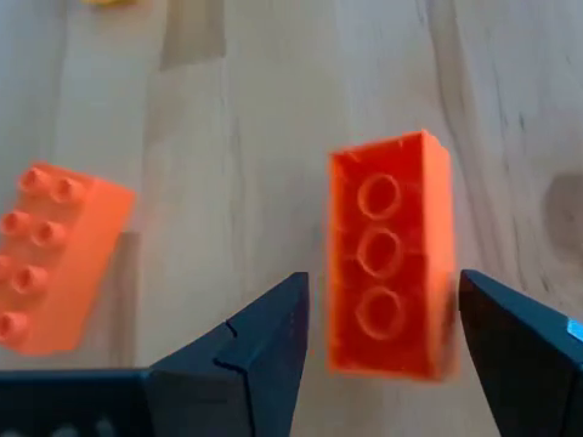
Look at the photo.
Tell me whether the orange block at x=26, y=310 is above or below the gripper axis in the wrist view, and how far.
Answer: Relative to where the jaws point in the wrist view, the orange block at x=26, y=310 is 1.6 cm down.
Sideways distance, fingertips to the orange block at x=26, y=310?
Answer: To line the gripper up with the orange block at x=26, y=310, it needs to move 11.6 cm left.
